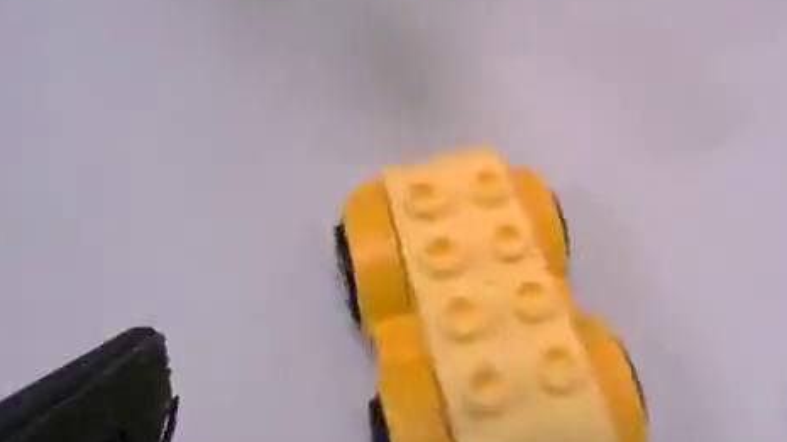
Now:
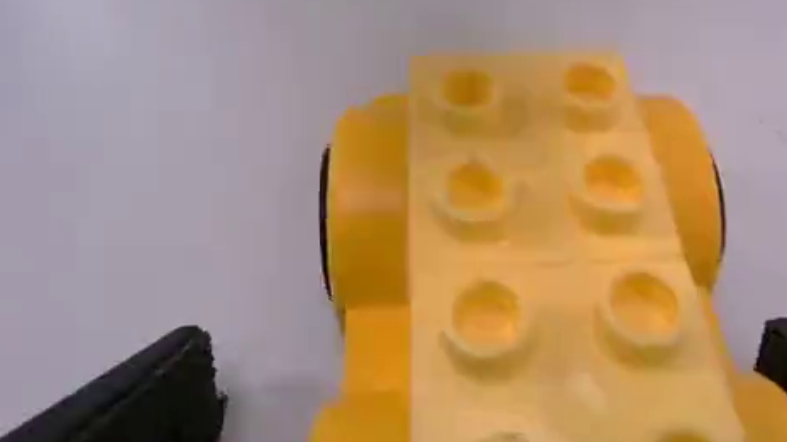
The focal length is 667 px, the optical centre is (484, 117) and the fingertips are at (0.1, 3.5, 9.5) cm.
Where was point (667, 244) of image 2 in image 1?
[539, 262]
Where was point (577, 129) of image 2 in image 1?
[486, 208]
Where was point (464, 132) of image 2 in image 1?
[428, 219]
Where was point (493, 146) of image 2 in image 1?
[446, 225]
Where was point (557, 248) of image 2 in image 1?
[489, 275]
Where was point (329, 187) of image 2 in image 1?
[349, 246]
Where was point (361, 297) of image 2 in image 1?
[384, 312]
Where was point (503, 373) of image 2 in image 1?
[474, 338]
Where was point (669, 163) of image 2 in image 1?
[531, 211]
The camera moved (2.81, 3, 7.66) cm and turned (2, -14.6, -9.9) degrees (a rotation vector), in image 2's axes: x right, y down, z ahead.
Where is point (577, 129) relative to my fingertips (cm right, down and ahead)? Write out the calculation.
Match in image 1: (486, 208)
Lens distortion: small
Corrected for the turn = (486, 208) rotated by (-2, 14.6, 9.9) degrees = (641, 249)
Parallax in y = 249 - 129 = 120 px
Pixels from centre = 249 - 117 = 132 px
Depth = (focal length * move down - pixels from centre * move ahead) / parallax = (667 * 3 - 132 * 7.66) / 120 = (2001 - 1011.12) / 120 = 989.88 / 120 = 8.2 cm
Right of the camera = (x - centre x) * depth / focal length = (577 - 484) * 8.2 / 667 = 1.1 cm
Down from the camera = (y - centre y) * depth / focal length = (129 - 117) * 8.2 / 667 = 0.1 cm
Offset = (right, down, depth) - fingertips = (1.1, 0.1, 8.2) - (0.1, 3.5, 9.5) = (1.0, -3.4, -1.3) cm
If I closed now, would that point be between the fingertips? no
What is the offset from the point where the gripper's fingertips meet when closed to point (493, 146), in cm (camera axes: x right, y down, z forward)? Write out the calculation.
Match in image 1: (446, 225)
Lens distortion: small
Corrected for the turn = (446, 225) rotated by (-2, 14.6, 9.9) degrees = (597, 257)
Parallax in y = 257 - 146 = 111 px
Pixels from centre = 257 - 117 = 140 px
Depth = (focal length * move down - pixels from centre * move ahead) / parallax = (667 * 3 - 140 * 7.66) / 111 = (2001 - 1072.4) / 111 = 928.6 / 111 = 8.4 cm
Right of the camera = (x - centre x) * depth / focal length = (493 - 484) * 8.4 / 667 = 0.1 cm
Down from the camera = (y - centre y) * depth / focal length = (146 - 117) * 8.4 / 667 = 0.4 cm
Offset = (right, down, depth) - fingertips = (0.1, 0.4, 8.4) - (0.1, 3.5, 9.5) = (0.0, -3.1, -1.1) cm
If I closed now, would that point be between the fingertips? no
